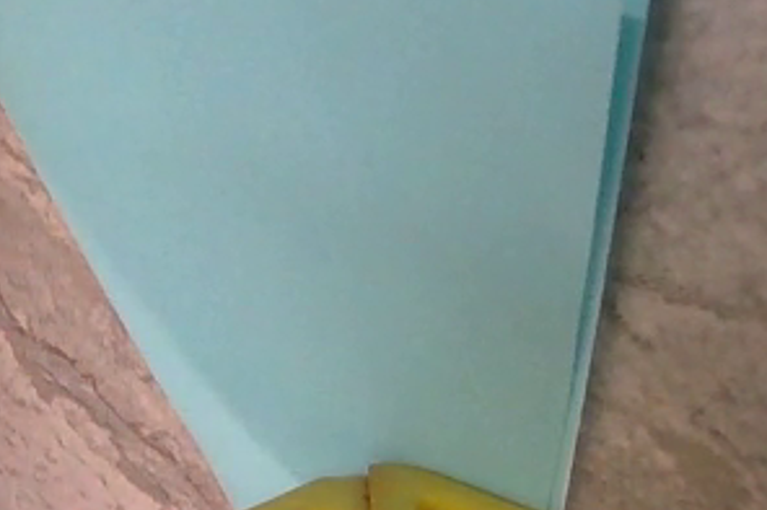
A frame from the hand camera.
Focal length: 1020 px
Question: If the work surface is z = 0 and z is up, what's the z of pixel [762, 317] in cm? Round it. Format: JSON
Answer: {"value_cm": 0}

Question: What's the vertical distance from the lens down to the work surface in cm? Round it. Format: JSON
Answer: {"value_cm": 6}

